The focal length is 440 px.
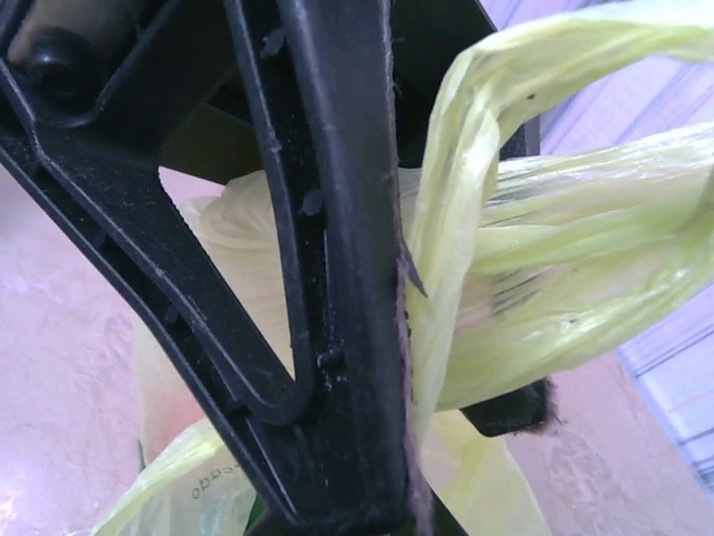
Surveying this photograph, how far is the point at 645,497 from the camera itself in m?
0.429

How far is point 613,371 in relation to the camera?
0.542 meters

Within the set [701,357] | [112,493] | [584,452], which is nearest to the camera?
[112,493]

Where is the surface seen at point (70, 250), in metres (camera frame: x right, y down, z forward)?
(-0.252, -0.013, 0.387)

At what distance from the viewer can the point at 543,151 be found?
0.762 meters

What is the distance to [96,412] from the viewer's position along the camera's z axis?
1.012ft

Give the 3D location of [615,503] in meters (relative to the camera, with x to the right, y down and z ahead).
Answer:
(0.246, 0.224, 0.411)

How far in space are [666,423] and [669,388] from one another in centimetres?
4.3

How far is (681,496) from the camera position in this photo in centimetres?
44.6

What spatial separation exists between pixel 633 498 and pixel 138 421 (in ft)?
1.488

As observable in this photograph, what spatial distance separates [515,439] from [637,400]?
0.212 metres

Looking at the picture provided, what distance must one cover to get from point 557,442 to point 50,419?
1.433 ft

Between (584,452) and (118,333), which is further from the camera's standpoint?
(584,452)

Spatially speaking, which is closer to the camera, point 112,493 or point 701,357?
point 112,493

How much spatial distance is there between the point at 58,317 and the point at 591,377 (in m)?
0.553

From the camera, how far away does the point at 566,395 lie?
48.3 cm

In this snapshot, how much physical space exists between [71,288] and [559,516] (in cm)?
46.1

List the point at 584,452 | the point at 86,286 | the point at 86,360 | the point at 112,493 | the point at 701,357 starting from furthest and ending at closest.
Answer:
the point at 701,357
the point at 584,452
the point at 86,286
the point at 86,360
the point at 112,493

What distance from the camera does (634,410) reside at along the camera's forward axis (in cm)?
50.7

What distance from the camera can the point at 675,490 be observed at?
448 millimetres

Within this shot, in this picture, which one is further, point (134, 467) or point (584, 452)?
point (584, 452)

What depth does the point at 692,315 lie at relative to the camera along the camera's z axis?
1.723 ft

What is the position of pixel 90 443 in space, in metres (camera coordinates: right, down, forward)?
(-0.178, 0.121, 0.294)
